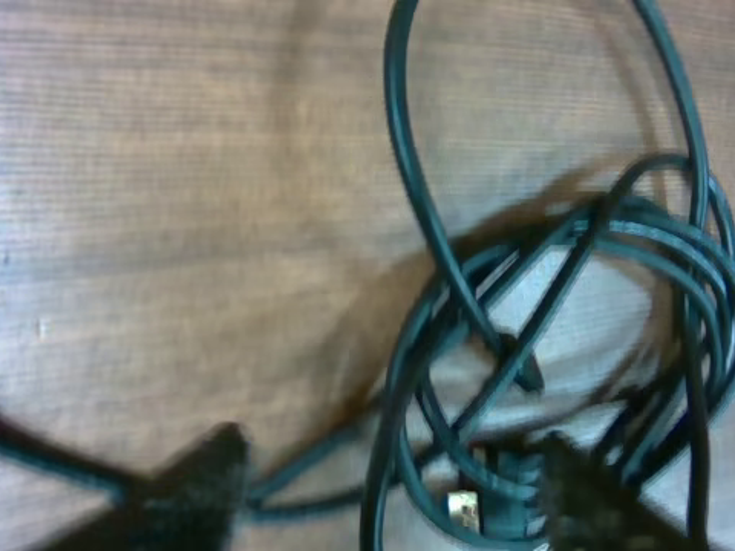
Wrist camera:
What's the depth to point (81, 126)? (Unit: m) Looks like 0.125 m.
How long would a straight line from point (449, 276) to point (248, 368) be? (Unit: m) Approximately 0.062 m.
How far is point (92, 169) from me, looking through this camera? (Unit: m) Maybe 0.126 m.
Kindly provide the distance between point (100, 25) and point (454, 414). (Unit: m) It's about 0.148 m.
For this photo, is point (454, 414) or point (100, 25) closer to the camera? Looks like point (100, 25).
